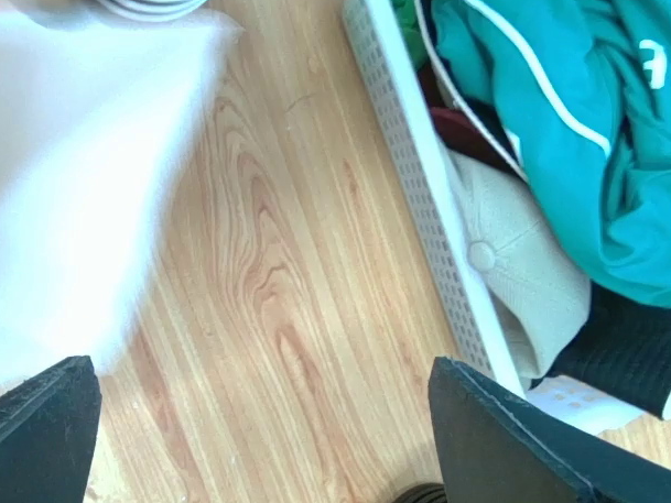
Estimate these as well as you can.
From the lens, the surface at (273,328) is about forty-seven centimetres away.
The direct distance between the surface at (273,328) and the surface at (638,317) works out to twenty-three centimetres.
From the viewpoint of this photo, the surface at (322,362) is forty-nine centimetres away.
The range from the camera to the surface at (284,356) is forty-eight centimetres.
